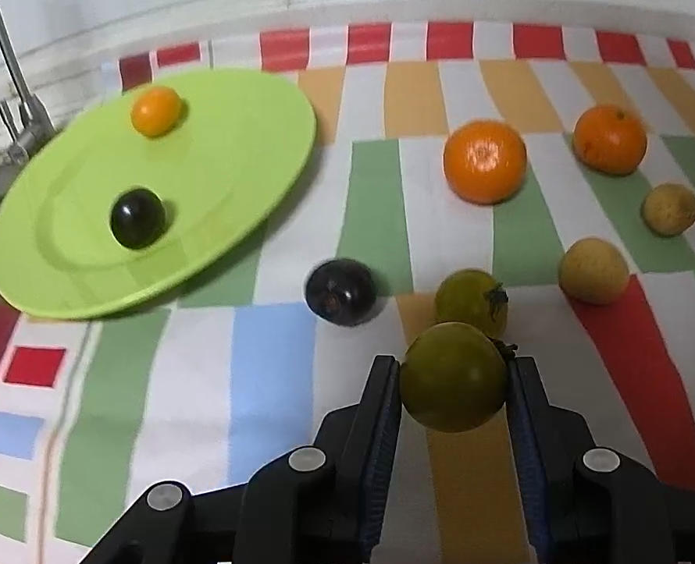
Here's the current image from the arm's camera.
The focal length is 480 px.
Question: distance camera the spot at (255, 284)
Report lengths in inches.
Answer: ~8.3 inches

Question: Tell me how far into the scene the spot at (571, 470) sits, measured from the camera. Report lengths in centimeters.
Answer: ~7.1 centimeters

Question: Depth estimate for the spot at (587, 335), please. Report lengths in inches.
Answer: ~6.7 inches

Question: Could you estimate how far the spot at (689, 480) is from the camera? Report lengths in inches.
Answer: ~4.9 inches

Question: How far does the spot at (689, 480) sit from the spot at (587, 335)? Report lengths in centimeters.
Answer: ~7.1 centimeters

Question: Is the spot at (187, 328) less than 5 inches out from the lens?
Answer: no

